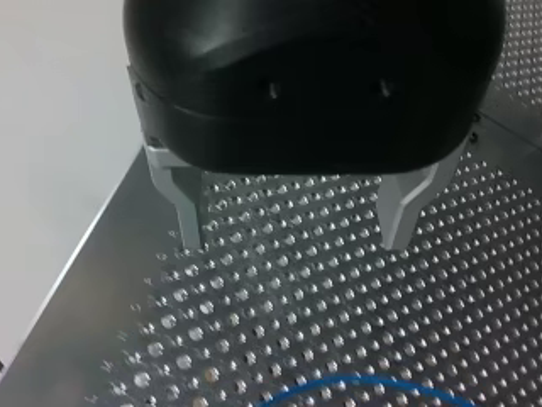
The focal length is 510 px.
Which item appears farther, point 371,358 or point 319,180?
point 319,180

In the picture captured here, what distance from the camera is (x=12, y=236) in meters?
0.330

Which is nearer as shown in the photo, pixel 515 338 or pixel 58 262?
pixel 58 262

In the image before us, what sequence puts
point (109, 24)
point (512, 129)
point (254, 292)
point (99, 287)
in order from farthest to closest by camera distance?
point (512, 129), point (109, 24), point (254, 292), point (99, 287)

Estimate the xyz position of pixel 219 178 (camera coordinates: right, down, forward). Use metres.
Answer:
(-0.040, -0.019, 0.400)

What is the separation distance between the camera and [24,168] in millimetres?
353

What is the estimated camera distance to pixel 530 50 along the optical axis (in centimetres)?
67.9

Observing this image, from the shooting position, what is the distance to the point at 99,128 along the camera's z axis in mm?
389

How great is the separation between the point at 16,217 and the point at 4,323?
7.0 cm

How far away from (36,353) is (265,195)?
7.82 inches

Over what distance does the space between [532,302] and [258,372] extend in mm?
283

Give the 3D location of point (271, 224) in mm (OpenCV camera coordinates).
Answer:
(1, 17, 401)

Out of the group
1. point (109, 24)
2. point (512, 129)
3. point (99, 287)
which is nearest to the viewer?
point (99, 287)

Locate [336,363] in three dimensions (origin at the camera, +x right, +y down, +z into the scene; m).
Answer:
(0.047, 0.116, 0.370)

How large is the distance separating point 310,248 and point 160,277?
124mm

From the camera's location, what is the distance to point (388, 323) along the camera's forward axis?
1.322ft

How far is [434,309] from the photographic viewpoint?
42.8cm

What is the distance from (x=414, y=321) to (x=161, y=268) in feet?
0.677

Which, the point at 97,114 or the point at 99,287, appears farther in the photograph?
the point at 97,114

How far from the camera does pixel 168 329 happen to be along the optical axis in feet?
1.087

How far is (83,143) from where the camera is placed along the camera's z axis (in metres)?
0.379

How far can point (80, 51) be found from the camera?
1.362ft

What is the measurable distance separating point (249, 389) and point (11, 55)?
0.302 metres
